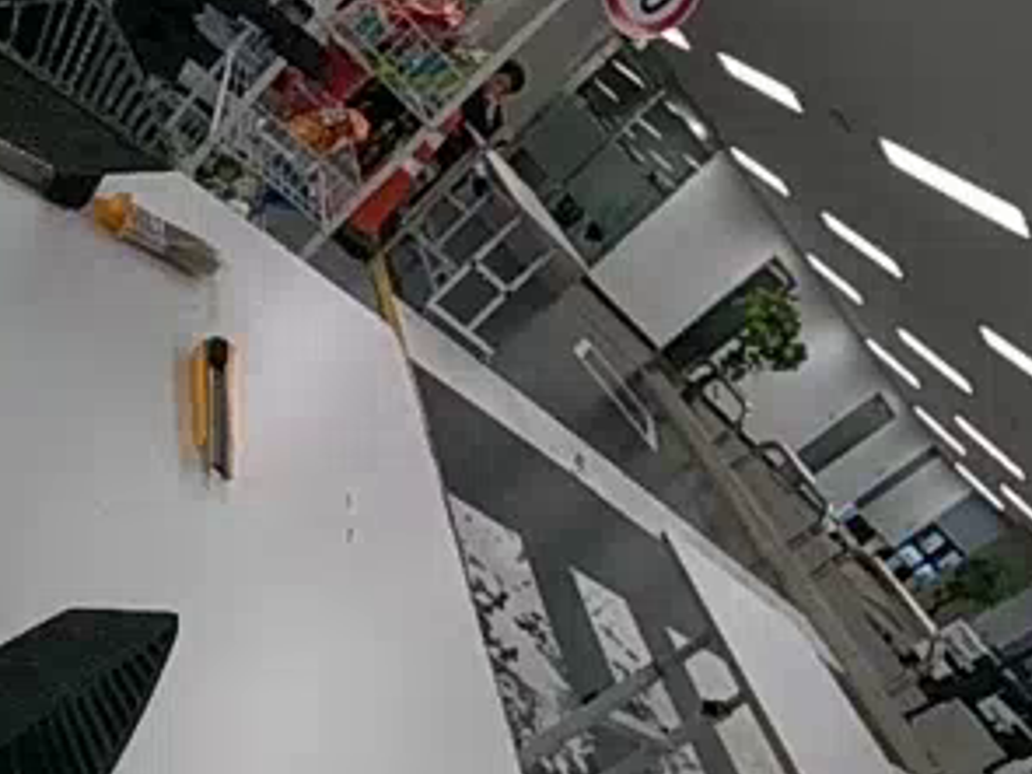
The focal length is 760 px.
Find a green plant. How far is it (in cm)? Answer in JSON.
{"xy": [767, 348], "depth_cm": 658.2}
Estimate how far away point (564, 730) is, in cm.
148.3
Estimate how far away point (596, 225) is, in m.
6.19
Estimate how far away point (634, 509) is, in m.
4.20
